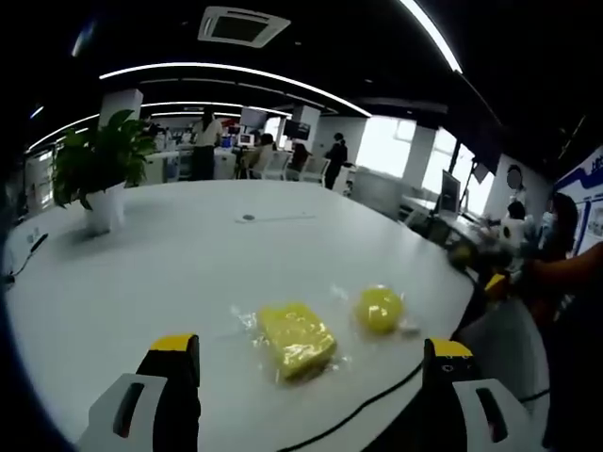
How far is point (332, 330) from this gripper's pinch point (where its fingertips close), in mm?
174

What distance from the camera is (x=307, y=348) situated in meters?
0.202

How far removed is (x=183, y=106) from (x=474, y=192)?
7.875 metres

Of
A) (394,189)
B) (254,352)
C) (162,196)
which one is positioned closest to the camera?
(254,352)

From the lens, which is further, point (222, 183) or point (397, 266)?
point (222, 183)

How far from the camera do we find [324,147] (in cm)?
588.6

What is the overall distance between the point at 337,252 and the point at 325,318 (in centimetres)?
22.9

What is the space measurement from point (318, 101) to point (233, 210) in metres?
5.683

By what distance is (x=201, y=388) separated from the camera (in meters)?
0.151

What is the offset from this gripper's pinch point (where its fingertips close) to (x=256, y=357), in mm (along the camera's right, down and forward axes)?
(-65, 86, 87)

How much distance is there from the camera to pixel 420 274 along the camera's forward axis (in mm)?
493

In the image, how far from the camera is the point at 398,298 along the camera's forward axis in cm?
31.8

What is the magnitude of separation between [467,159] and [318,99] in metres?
4.147

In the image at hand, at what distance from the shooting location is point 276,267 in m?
0.386

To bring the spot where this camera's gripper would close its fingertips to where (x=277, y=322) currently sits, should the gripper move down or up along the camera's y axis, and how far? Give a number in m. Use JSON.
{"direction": "down", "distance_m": 0.041}

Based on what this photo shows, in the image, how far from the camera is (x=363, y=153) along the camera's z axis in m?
4.984

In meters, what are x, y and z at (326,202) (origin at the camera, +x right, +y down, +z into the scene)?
(0.066, -0.199, 0.906)

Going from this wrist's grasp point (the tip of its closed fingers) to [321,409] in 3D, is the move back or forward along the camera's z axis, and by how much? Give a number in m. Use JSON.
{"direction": "forward", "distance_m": 0.042}

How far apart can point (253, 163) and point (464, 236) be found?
2851 millimetres

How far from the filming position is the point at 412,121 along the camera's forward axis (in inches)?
148.55

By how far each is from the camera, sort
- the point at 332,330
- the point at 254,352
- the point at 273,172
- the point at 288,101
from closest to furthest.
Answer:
the point at 254,352, the point at 332,330, the point at 273,172, the point at 288,101

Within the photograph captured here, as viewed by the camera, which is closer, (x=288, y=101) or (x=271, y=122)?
(x=288, y=101)

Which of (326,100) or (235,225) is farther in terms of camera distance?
(326,100)

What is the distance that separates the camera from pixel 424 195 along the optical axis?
3810 millimetres

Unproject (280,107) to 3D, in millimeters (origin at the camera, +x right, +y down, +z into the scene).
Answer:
(-1107, -4813, 5657)

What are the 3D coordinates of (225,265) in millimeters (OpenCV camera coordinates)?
(-164, 36, 353)

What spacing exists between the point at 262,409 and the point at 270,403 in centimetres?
1.2
